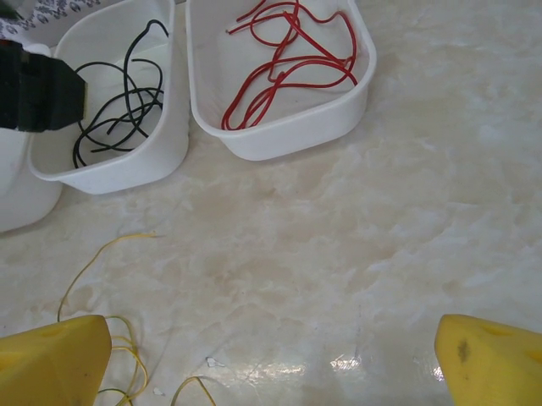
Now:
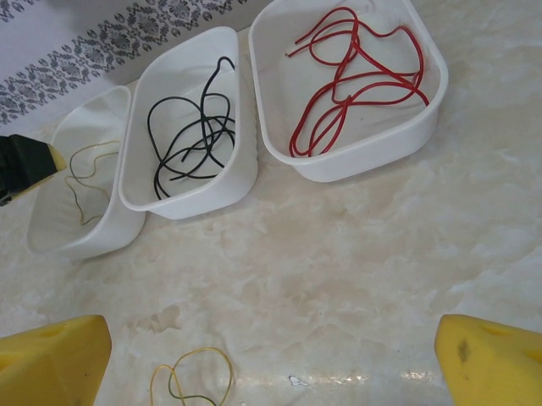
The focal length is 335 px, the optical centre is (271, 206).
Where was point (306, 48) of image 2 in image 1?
[247, 27]
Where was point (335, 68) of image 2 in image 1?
[275, 48]
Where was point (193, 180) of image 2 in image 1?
[117, 152]
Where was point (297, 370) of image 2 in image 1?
[215, 351]
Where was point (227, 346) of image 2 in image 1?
[142, 328]
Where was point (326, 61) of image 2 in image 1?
[266, 41]
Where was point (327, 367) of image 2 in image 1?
[245, 347]
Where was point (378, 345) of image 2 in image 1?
[297, 323]
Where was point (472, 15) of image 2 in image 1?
[404, 12]
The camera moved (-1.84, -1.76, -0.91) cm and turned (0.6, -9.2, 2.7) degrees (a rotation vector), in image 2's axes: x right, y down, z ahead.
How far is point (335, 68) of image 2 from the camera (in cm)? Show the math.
Match in image 1: (275, 48)
Lens distortion: small
Without the rotation = (275, 48) rotated by (-0.6, 9.2, -2.7) degrees = (322, 49)
Parallax in y = 49 - 68 = -19 px
Pixels from centre = 49 - 206 = -157 px
Depth = (focal length * move down - pixels from centre * move ahead) / parallax = (335 * (-1.76) - (-157) * (-0.91)) / (-19) = (-589.6 - 142.87) / (-19) = -732.47 / (-19) = 38.6 cm
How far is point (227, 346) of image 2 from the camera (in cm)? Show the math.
Match in image 1: (142, 328)
Lens distortion: small
Without the rotation = (142, 328) rotated by (-0.6, 9.2, -2.7) degrees = (206, 331)
Parallax in x = 206 - 227 = -21 px
Pixels from centre = 206 - 271 = -65 px
Depth = (focal length * move right - pixels from centre * move ahead) / parallax = (335 * (-1.84) - (-65) * (-0.91)) / (-21) = (-616.4 - 59.15) / (-21) = -675.55 / (-21) = 32.2 cm
